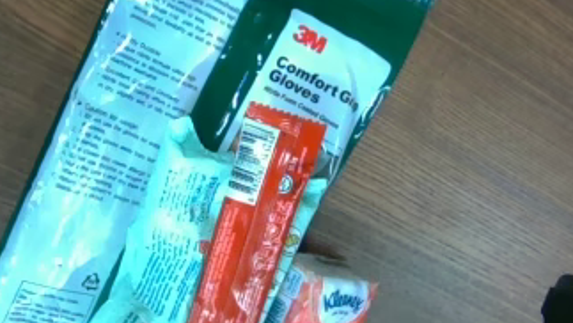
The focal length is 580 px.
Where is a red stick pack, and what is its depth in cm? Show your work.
Location: (281, 137)
Endpoints: (211, 245), (275, 266)
Size in the image = √((275 - 211)² + (266 - 245)²) = 67 px
Actual size ≈ 2.7 cm
Distance from the camera = focal length · actual size / size in the image = 580 · 2.7 / 67 = 23.4 cm
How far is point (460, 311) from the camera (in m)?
0.32
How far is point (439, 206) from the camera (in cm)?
31.2
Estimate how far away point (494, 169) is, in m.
0.32
